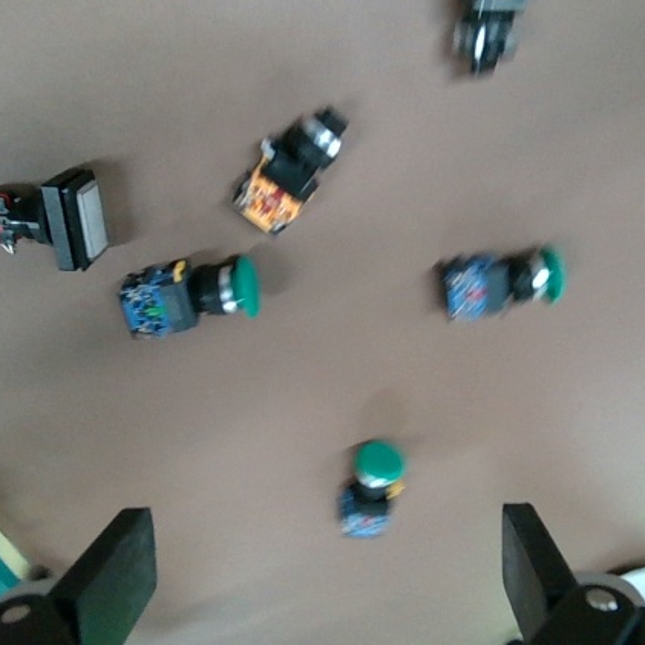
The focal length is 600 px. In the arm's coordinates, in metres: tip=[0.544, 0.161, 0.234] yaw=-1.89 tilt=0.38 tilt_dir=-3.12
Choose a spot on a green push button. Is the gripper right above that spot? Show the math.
Green push button: pixel (376, 484)
Spot straight below the gripper: (295, 224)
Error right in the picture ≈ 0.045 m
Error up in the picture ≈ -0.200 m
Picture right, in the arm's axes = (cos(yaw), sin(yaw)) = (cos(-1.89), sin(-1.89)) = (-0.314, -0.949)
Picture up, in the arm's axes = (-sin(yaw), cos(yaw)) = (0.949, -0.314)
Move = error right * picture right + error up * picture up = 0.045 * (-0.314, -0.949) + (-0.200) * (0.949, -0.314) = (-0.204, 0.020) m
Goal = tip + move = (0.544, 0.161) + (-0.204, 0.020) = (0.340, 0.181) m
Length of the move = sqrt((-0.204)^2 + 0.020^2) = 0.205 m
Lined up (within 0.02 m)? 0.205 >= 0.02, so no
